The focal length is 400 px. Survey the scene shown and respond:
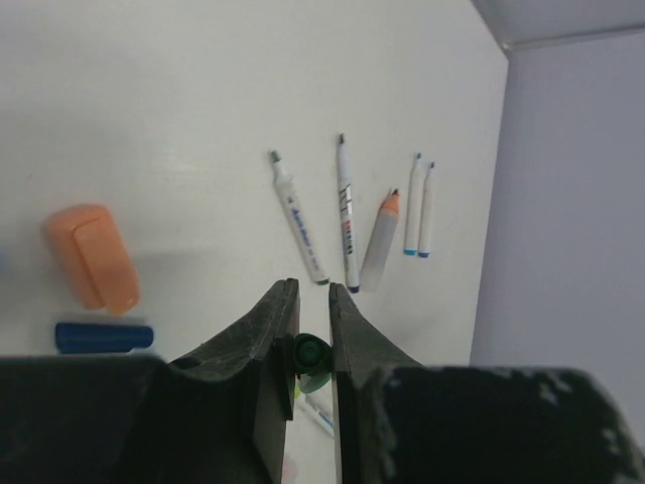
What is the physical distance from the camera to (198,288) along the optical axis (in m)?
0.216

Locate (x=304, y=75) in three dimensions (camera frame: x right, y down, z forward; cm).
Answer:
(-1.5, -11.4, 26.3)

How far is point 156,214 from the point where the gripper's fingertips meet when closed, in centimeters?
9.3

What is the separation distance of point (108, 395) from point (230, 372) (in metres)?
0.034

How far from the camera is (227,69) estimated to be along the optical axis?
0.695 ft

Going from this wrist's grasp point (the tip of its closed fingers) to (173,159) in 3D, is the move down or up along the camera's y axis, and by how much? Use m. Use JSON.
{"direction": "up", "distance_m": 0.058}

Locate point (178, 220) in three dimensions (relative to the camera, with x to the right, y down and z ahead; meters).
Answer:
(-0.076, -0.013, 0.201)

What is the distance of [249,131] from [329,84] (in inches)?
3.43

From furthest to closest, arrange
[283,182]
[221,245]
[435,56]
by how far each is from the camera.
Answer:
1. [435,56]
2. [283,182]
3. [221,245]

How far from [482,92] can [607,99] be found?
242 mm

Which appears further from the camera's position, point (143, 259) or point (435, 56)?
point (435, 56)

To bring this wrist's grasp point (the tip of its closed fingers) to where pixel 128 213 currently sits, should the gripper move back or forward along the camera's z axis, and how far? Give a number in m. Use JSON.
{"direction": "forward", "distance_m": 0.029}

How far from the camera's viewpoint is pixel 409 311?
1.552 feet

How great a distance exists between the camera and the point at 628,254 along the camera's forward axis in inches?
25.25

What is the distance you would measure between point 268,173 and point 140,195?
0.085m

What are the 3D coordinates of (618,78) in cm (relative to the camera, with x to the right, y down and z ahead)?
(47.7, -27.4, 63.8)

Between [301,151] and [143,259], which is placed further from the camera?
[301,151]

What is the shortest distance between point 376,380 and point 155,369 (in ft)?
0.066

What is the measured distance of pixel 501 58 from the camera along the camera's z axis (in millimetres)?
651

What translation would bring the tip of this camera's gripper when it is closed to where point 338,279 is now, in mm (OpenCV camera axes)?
(14, 12, 183)

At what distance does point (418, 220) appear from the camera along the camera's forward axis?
442 mm

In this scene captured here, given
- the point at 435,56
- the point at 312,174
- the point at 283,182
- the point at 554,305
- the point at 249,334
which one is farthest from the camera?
the point at 554,305

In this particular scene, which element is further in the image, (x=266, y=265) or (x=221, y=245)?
(x=266, y=265)

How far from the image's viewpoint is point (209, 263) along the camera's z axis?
221 mm

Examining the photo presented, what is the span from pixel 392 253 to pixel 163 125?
0.904ft

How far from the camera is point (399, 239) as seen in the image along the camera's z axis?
0.421m

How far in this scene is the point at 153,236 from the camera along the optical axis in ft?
0.625
